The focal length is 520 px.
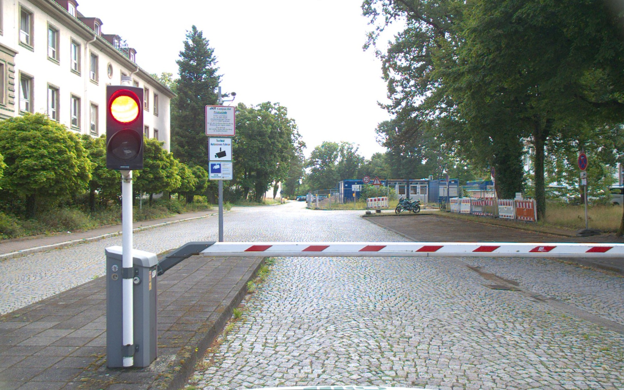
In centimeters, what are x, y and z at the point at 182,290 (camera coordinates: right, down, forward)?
(-197, 137, 769)

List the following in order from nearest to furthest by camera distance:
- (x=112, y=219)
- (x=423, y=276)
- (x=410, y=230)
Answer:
(x=423, y=276) → (x=410, y=230) → (x=112, y=219)

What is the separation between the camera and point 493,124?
1079 inches

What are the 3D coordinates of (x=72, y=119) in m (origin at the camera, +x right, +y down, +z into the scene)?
(-16.35, -4.61, 35.11)

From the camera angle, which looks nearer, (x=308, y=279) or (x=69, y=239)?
(x=308, y=279)

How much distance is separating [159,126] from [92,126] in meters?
15.1

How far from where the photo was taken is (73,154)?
66.9 feet

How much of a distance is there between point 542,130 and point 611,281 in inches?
731

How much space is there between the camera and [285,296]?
8214mm

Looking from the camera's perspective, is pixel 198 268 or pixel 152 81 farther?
pixel 152 81

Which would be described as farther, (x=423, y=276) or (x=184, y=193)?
(x=184, y=193)

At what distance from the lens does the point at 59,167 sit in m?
20.0

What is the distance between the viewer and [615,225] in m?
20.0

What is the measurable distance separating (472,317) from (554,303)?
2.36 meters

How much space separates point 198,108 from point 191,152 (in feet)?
14.1

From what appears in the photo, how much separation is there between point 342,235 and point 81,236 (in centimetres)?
1031

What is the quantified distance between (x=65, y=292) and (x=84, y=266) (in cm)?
335

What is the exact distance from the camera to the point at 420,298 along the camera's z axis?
8.18m

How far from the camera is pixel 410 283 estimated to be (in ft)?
32.1

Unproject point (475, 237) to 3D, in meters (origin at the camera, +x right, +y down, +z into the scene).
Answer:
(6.16, 1.67, 20.39)

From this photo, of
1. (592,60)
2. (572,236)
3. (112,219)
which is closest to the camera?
(592,60)

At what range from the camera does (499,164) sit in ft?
123

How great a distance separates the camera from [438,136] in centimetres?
3789
